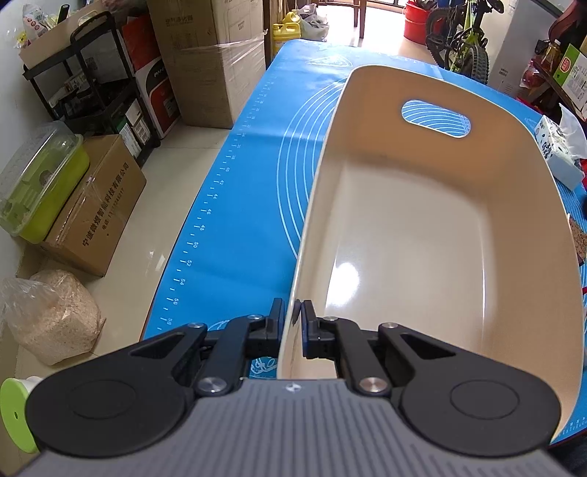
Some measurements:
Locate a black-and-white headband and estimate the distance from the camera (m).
I can't find the black-and-white headband in this picture.
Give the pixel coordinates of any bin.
<422, 235>
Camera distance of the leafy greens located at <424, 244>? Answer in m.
I can't see the leafy greens here.
